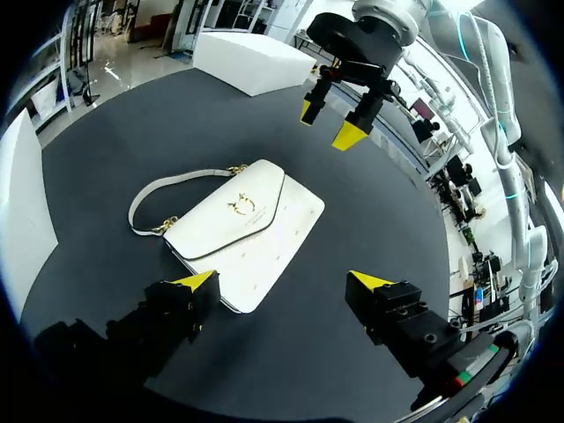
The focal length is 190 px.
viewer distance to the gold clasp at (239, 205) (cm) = 23.8
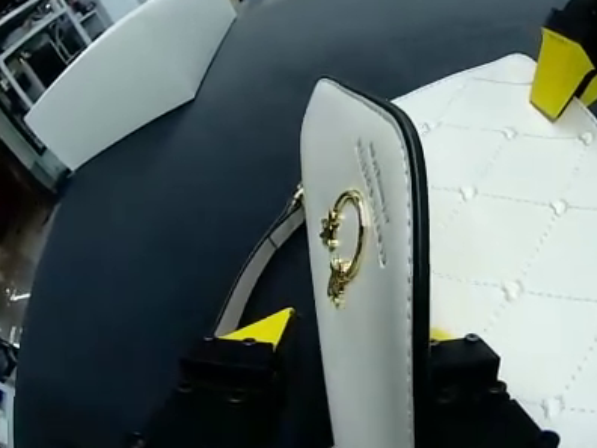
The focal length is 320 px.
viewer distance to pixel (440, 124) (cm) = 14.8
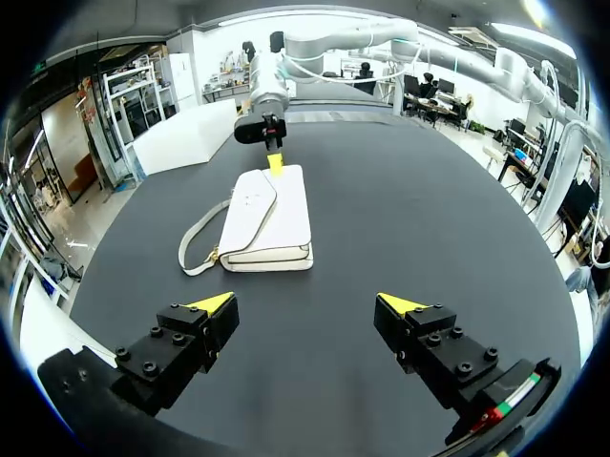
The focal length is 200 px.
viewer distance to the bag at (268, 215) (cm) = 30.2
